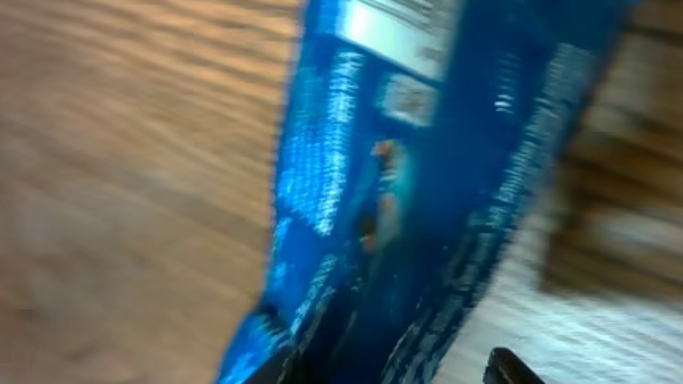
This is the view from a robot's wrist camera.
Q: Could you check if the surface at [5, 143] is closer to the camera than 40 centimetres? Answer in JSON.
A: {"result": true}
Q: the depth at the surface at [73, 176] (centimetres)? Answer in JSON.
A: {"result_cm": 18.6}
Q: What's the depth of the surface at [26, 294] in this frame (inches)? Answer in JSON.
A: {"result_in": 9.5}
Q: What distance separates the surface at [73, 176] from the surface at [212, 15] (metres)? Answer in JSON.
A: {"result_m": 0.092}
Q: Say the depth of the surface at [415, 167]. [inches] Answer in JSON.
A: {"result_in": 3.9}
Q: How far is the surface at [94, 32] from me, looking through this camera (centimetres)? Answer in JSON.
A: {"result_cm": 15.4}
